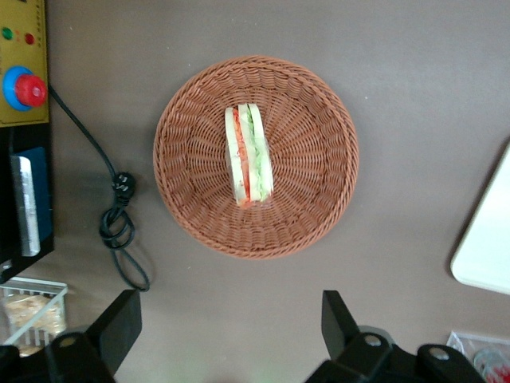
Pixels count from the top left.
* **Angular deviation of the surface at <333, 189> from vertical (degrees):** 25
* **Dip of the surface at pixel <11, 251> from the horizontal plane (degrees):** 85
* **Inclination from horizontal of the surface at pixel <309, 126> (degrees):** 12
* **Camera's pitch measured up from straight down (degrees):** 17
